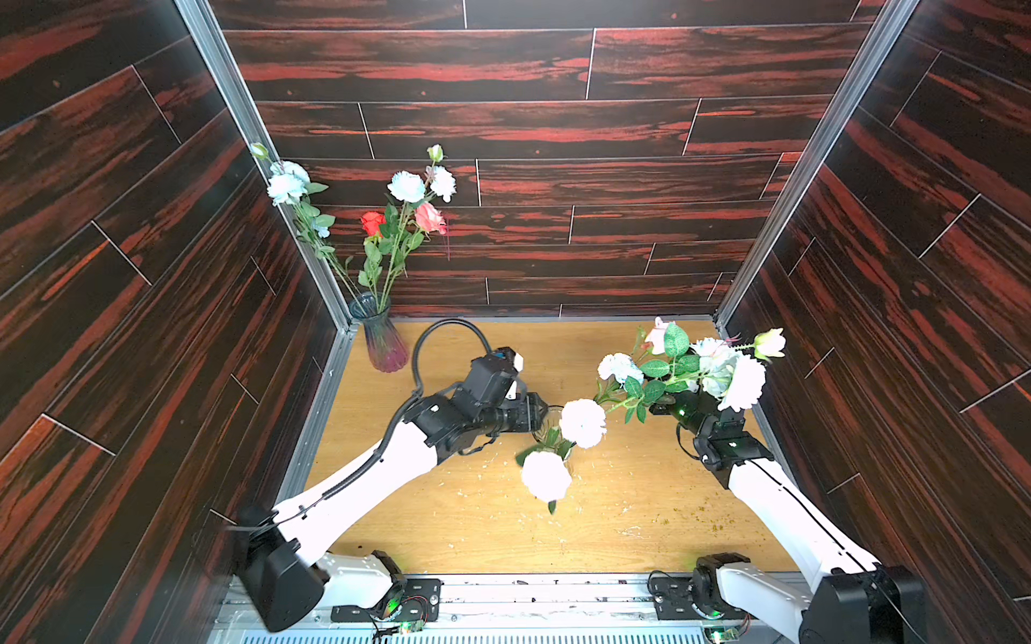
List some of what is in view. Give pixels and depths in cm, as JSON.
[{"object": "white flower spray", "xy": [288, 182], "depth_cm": 80.7}, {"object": "red pink white rose bouquet", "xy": [411, 213], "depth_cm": 85.8}]
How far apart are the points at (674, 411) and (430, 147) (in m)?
0.707
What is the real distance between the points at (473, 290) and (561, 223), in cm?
33.0
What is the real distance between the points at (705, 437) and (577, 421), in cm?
20.7
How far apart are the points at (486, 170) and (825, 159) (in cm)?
73.6
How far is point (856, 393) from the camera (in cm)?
76.6
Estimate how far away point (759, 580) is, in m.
0.575
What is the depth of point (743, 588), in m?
0.587
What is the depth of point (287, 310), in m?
0.955
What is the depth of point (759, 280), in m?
1.082
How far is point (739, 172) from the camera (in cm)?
89.4
